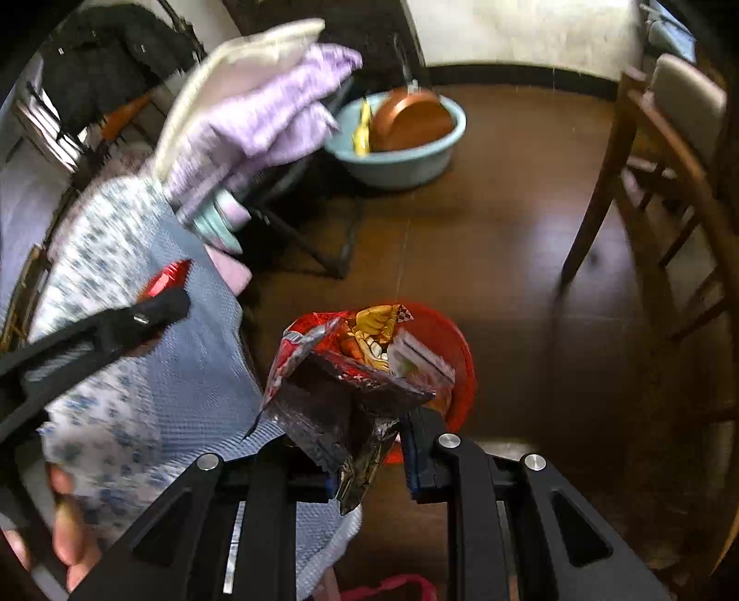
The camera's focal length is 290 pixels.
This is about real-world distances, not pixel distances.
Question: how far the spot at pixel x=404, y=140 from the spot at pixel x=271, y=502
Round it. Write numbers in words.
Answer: twenty-eight inches

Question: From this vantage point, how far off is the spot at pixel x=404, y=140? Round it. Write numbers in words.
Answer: twenty-three inches

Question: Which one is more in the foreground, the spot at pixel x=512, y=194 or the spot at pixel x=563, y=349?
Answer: the spot at pixel x=563, y=349

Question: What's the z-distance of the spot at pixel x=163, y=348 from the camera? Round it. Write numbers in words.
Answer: twelve inches

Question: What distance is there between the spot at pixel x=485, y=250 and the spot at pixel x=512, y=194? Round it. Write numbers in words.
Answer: eight inches

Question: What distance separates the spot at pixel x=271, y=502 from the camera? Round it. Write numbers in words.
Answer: two inches

